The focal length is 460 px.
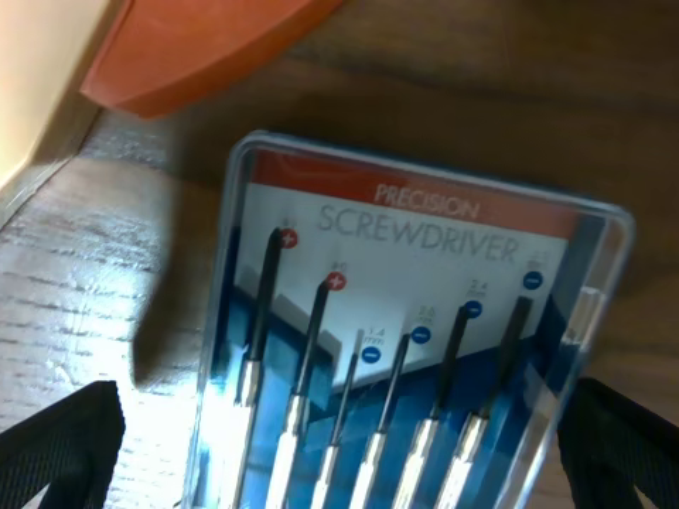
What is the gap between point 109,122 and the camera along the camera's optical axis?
86mm

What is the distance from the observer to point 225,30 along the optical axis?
0.236 ft

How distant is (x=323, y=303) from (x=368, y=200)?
0.023m

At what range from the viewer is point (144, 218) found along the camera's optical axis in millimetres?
92

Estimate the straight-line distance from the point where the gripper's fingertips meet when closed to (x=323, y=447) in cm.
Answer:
1.4

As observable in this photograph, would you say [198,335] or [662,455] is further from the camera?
[198,335]

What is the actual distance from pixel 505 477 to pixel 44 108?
4.79 inches

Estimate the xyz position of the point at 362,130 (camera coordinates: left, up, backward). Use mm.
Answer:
(-4, 24, -90)

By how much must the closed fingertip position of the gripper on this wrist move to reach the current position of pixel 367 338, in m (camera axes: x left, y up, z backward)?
(-0.011, 0.017, -0.003)

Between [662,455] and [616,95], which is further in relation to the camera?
[616,95]

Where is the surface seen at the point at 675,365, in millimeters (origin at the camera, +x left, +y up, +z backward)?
(-77, -26, -109)

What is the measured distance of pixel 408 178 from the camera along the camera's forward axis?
0.292ft

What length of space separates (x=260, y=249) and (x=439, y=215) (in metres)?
0.036

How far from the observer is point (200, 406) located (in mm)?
103

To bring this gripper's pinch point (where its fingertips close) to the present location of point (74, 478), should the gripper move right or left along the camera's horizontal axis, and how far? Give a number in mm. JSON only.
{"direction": "left", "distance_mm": 35}

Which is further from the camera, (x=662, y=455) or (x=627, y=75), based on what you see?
(x=627, y=75)

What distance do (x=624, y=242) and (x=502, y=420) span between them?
0.046 meters

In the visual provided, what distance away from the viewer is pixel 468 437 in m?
0.105

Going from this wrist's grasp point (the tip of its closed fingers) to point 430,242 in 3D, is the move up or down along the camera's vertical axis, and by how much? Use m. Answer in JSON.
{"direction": "up", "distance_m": 0.037}

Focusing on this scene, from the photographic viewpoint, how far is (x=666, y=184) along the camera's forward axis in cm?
9.6

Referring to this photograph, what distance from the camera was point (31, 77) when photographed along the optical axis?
2.68 inches

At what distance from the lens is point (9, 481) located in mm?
60

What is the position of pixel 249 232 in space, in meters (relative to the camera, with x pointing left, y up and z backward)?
(0.018, 0.004, -0.090)

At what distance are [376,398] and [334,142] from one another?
5.6 cm
